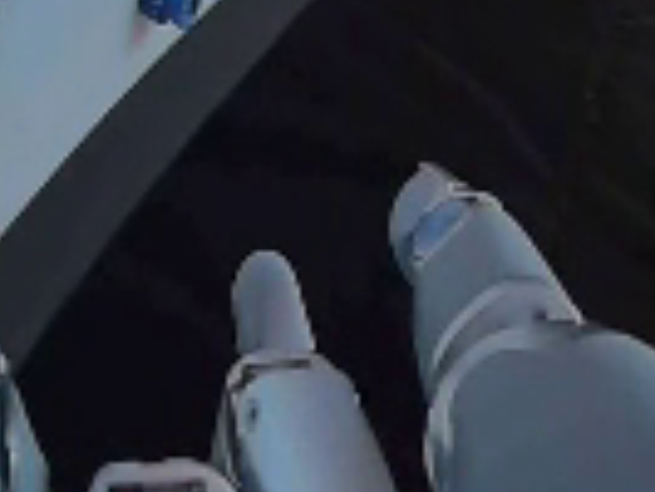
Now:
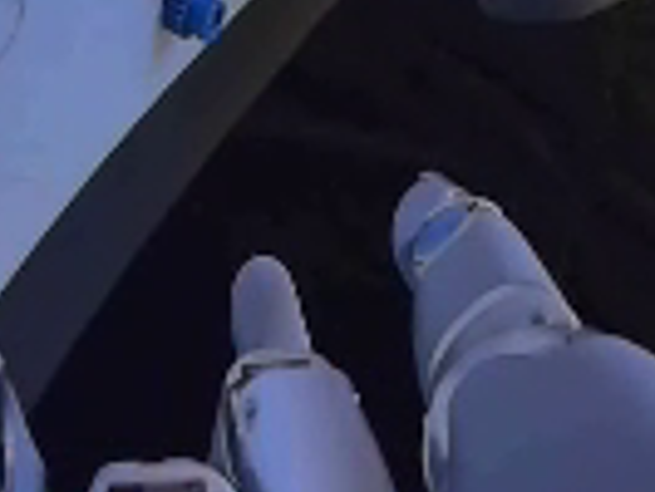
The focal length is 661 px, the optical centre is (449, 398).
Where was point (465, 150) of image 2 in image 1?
[451, 145]
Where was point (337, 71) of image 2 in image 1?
[320, 66]
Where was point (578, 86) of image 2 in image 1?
[560, 87]
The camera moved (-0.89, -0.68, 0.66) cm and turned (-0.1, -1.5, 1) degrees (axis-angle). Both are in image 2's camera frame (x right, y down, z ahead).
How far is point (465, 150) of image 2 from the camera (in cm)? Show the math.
Match in image 1: (451, 145)
Lens distortion: too large to triangulate
Estimated depth ≈ 91.2 cm
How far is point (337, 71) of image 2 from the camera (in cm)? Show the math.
Match in image 1: (320, 66)
Lens distortion: too large to triangulate
Estimated depth ≈ 88.8 cm
